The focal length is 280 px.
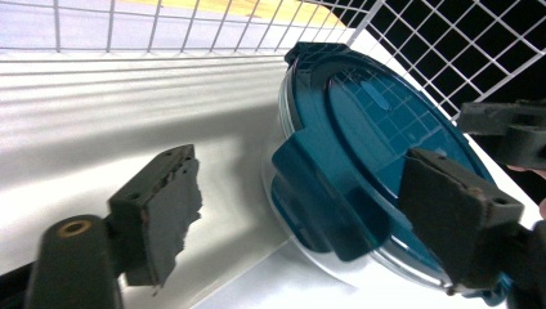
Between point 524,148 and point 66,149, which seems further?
point 524,148

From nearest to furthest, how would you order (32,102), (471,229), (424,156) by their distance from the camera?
(471,229) < (424,156) < (32,102)

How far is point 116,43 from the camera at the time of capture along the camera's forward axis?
0.183 meters

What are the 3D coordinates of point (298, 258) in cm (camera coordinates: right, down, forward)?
(1.6, 6.3, 16.9)

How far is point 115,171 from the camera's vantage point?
0.135 meters

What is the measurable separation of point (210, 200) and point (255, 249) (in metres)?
0.036

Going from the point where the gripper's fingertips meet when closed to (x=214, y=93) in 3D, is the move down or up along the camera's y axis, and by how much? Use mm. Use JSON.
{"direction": "up", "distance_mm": 50}

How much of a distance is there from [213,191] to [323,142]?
7.3cm

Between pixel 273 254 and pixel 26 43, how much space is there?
7.23 inches

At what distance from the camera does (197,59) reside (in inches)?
8.43

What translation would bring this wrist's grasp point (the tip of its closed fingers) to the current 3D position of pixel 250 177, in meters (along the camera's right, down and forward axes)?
(-0.024, 0.008, 0.061)

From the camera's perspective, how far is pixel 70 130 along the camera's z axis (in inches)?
5.38

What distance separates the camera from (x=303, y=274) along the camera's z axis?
0.541 feet

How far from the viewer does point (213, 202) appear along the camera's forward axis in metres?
0.151

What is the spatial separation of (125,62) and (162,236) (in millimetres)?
149

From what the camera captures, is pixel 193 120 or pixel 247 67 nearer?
pixel 193 120

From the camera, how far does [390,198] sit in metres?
0.109

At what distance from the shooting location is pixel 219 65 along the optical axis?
22.3cm

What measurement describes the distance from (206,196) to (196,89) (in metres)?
0.083

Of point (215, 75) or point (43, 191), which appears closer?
point (43, 191)

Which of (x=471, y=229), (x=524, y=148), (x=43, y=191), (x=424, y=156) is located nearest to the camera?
(x=471, y=229)

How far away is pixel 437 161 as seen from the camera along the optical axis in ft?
0.288

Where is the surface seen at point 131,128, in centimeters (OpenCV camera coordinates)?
(-7.7, -1.4, 15.4)

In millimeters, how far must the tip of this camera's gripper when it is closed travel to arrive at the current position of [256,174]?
68

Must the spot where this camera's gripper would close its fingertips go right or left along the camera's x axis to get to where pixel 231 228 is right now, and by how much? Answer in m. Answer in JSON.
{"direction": "left", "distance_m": 0.032}

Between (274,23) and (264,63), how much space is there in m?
0.092

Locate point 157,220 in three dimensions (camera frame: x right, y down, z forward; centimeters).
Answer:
(-2.8, 1.7, 6.9)
